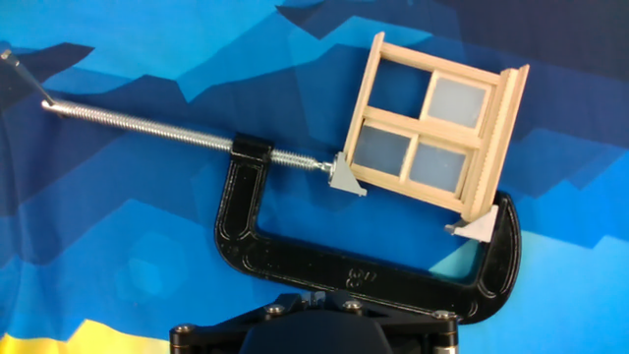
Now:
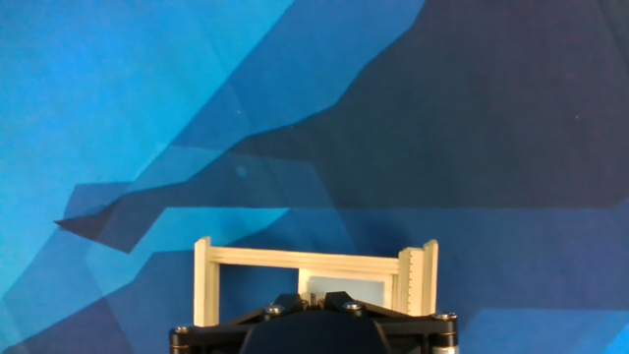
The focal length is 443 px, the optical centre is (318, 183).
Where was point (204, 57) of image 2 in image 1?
out of view
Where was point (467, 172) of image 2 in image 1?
[547, 37]
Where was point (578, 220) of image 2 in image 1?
[605, 82]
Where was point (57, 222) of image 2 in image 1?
[275, 7]
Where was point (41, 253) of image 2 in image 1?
[258, 25]
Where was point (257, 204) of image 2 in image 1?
[413, 26]
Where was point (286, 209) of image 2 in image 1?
[430, 35]
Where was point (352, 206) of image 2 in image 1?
[473, 41]
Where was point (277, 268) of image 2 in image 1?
[418, 71]
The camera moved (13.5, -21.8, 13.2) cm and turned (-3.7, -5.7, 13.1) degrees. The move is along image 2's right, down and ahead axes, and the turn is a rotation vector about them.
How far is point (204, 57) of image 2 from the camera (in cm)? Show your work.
In image 1: out of view, so can't triangulate
Estimated depth ≈ 28.0 cm
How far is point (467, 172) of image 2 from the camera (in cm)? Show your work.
In image 1: (547, 37)
Lens distortion: small
Without the rotation = (547, 37) rotated by (3.7, 5.7, -13.1) degrees = (566, -63)
Shift in y = -63 - 172 = -235 px
Pixels from centre = -63 - 183 = -246 px
Depth = (focal length · move down - pixels from centre · move ahead) / shift = (443 · (-21.8) - (-246) · 13.2) / (-235) = (-9657.4 - (-3247.2)) / (-235) = -6410.2 / (-235) = 27.3 cm
